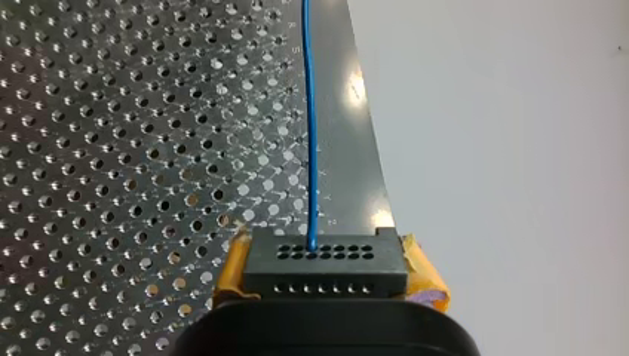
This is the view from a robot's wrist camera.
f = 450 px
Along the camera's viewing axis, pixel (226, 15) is 348 mm out.
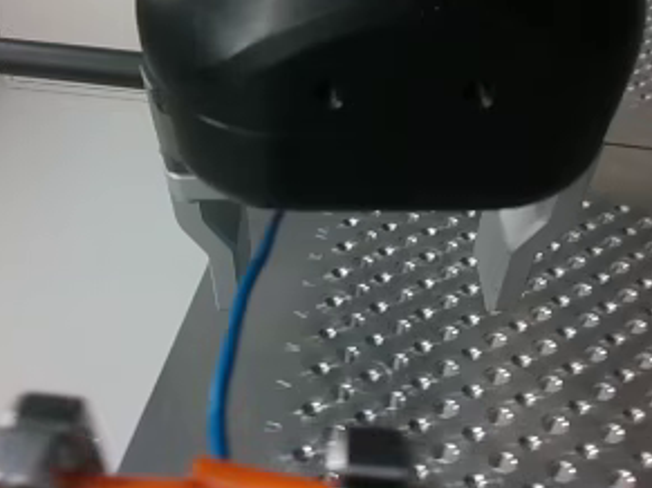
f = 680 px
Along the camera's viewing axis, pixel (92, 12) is 1706 mm out.
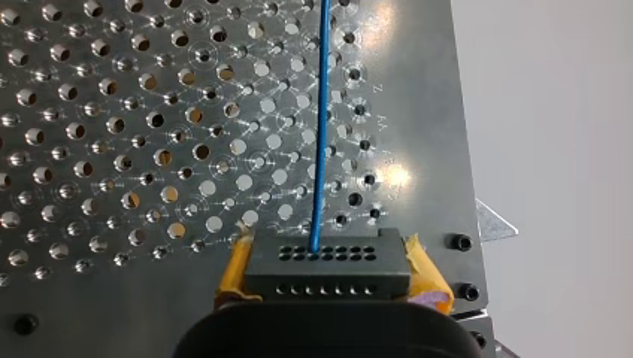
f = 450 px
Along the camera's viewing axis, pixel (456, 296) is 269 mm out.
